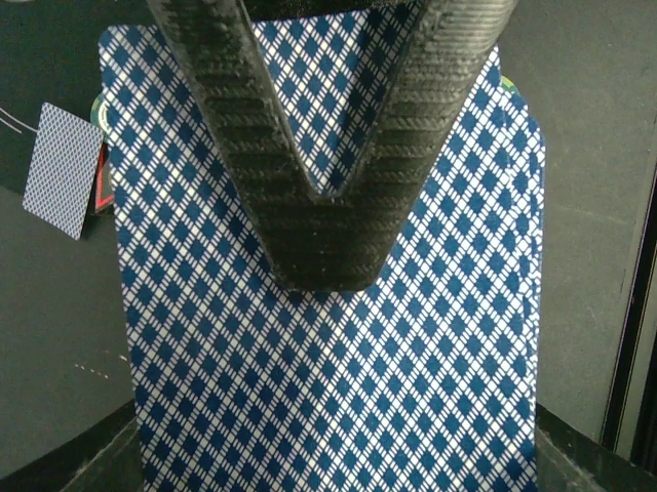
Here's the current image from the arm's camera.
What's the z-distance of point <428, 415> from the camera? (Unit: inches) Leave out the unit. 2.7
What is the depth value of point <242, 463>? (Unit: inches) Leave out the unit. 2.8
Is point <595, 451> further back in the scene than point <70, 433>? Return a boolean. False
